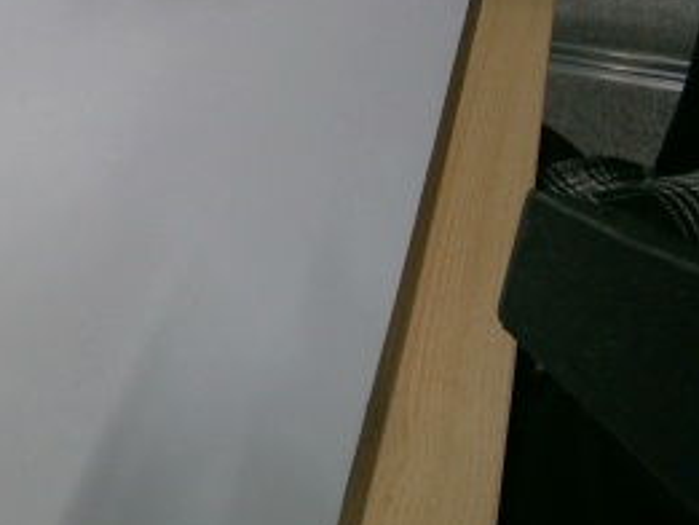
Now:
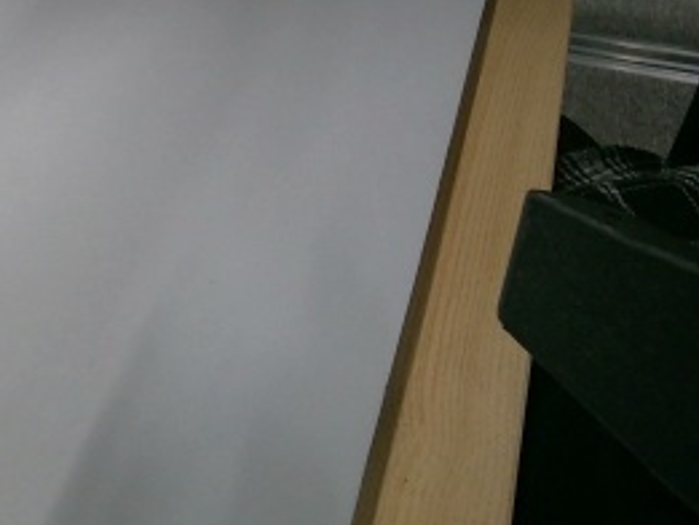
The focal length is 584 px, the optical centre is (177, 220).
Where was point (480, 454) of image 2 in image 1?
[464, 469]
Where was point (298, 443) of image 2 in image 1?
[281, 462]
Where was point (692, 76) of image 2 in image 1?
[678, 84]
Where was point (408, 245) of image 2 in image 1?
[390, 260]
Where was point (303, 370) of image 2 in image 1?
[287, 388]
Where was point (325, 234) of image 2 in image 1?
[308, 251]
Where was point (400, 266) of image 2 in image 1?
[382, 282]
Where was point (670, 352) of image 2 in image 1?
on the gripper
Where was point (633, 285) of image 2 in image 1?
on the gripper
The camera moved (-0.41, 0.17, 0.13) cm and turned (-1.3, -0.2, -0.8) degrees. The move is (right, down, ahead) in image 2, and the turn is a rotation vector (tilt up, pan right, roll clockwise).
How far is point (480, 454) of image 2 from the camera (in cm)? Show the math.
In image 1: (464, 469)
Lens distortion: small
Without the rotation = (464, 469) rotated by (1.3, 0.2, 0.8) degrees = (460, 458)
Disparity in x = 460 − 480 = -20 px
Pixels from centre = 460 − 177 = 283 px
Depth = (focal length × move right − pixels from centre × move ahead) ÷ disparity = (584 × (-0.41) − 283 × 0.13) ÷ (-20) = (-239.44 − 36.79) ÷ (-20) = -276.23 ÷ (-20) = 13.8 cm
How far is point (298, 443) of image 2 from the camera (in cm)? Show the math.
In image 1: (281, 462)
Lens distortion: small
Without the rotation = (281, 462) rotated by (1.3, 0.2, 0.8) degrees = (279, 448)
Disparity in x = 279 − 298 = -19 px
Pixels from centre = 279 − 177 = 102 px
Depth = (focal length × move right − pixels from centre × move ahead) ÷ disparity = (584 × (-0.41) − 102 × 0.13) ÷ (-19) = (-239.44 − 13.26) ÷ (-19) = -252.7 ÷ (-19) = 13.3 cm
